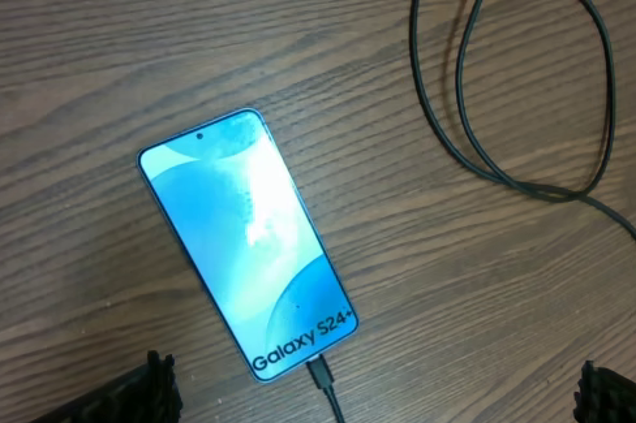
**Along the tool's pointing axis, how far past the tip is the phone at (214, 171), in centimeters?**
16.9 centimeters

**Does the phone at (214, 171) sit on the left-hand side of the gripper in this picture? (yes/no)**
yes

